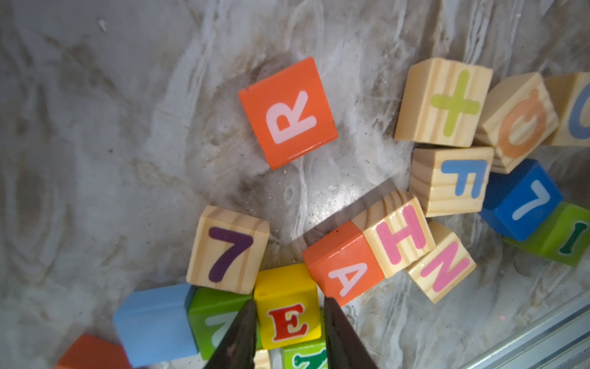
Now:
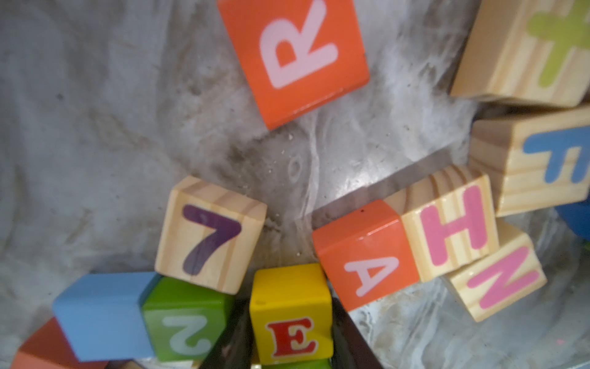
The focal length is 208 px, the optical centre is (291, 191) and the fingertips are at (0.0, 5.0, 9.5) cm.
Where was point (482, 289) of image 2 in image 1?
[432, 276]
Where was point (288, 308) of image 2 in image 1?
[284, 297]
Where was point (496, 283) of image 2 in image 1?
[441, 271]
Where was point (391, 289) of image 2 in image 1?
[365, 287]
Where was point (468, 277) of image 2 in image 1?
[420, 269]
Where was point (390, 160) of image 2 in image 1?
[358, 185]
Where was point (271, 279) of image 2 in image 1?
[271, 276]
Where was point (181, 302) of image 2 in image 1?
[216, 304]
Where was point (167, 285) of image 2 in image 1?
[203, 292]
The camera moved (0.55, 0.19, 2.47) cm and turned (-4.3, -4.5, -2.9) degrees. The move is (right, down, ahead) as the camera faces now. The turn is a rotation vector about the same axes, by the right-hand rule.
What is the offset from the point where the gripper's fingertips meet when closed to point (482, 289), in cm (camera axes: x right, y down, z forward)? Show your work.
Match in image 1: (432, 276)
Lens distortion: small
Corrected for the turn = (432, 276) rotated by (4.3, 4.5, 2.9) degrees = (448, 270)
Disparity in x = 448 - 482 = -34 px
Pixels from centre = 448 - 291 = 157 px
Depth = (focal length · move right - pixels from centre · move ahead) / disparity = (208 · 0.55 - 157 · 2.47) / (-34) = (114.4 - 387.79) / (-34) = -273.39 / (-34) = 8.0 cm
Right of the camera ≈ 7.3 cm
Down from the camera ≈ 3.5 cm
From the fingertips = (right, down, depth) - fingertips = (7.3, 3.5, 8.0) - (0.0, 5.0, 9.5) = (7.3, -1.5, -1.5) cm
Between the fingers? no
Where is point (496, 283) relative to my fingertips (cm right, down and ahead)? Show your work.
Match in image 1: (441, 271)
Lens distortion: small
Corrected for the turn = (441, 271) rotated by (4.3, 4.5, 2.9) degrees = (459, 266)
Disparity in x = 459 - 496 = -37 px
Pixels from centre = 459 - 291 = 168 px
Depth = (focal length · move right - pixels from centre · move ahead) / disparity = (208 · 0.55 - 168 · 2.47) / (-37) = (114.4 - 414.96) / (-37) = -300.56 / (-37) = 8.1 cm
Right of the camera ≈ 8.1 cm
Down from the camera ≈ 3.4 cm
From the fingertips = (right, down, depth) - fingertips = (8.1, 3.4, 8.1) - (0.0, 5.0, 9.5) = (8.1, -1.6, -1.4) cm
Between the fingers? no
